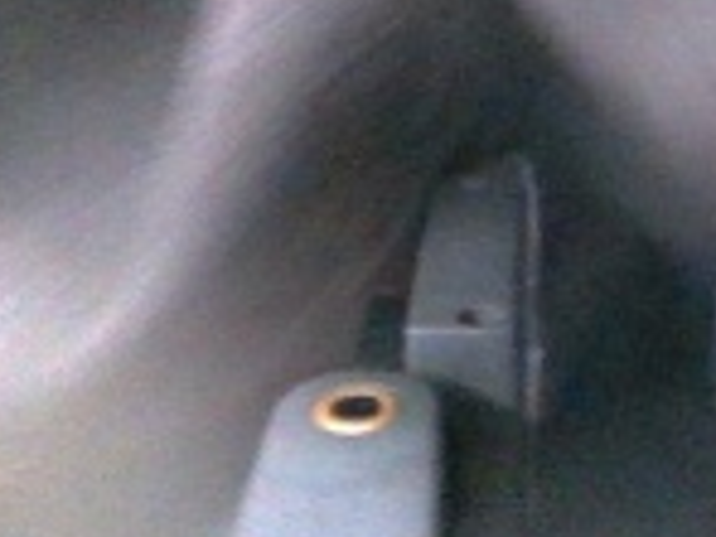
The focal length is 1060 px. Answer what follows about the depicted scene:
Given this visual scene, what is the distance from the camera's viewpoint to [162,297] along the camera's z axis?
91mm

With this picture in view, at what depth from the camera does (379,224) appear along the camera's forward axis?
96 millimetres

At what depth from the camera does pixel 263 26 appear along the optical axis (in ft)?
0.292

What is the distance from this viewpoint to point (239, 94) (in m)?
0.090

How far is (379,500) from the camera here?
0.062 meters

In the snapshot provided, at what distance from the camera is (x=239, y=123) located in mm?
90

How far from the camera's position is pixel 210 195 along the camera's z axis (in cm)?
9.1
